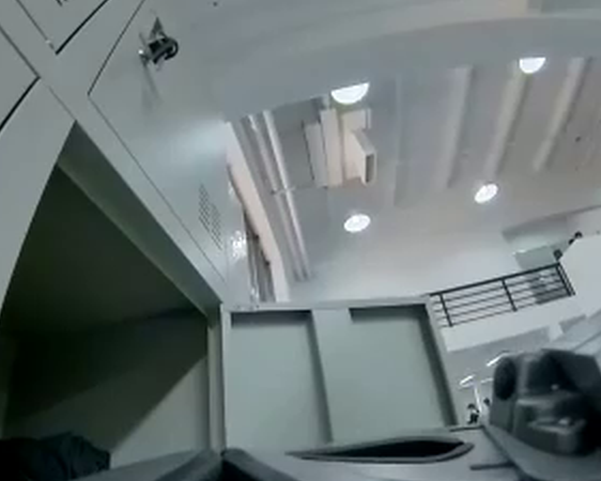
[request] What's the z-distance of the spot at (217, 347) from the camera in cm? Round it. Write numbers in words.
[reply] Thirty-two centimetres.
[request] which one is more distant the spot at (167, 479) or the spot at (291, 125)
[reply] The spot at (291, 125).
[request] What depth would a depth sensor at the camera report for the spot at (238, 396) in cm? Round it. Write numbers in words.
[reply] Twenty-nine centimetres.
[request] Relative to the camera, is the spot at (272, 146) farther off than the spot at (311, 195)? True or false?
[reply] False.
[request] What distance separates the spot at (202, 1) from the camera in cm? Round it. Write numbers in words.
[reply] One hundred twenty-six centimetres.
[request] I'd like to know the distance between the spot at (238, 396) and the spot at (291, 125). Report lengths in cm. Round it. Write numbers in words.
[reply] Four hundred fifty-one centimetres.
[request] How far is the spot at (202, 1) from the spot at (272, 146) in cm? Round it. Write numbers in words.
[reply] Three hundred eleven centimetres.
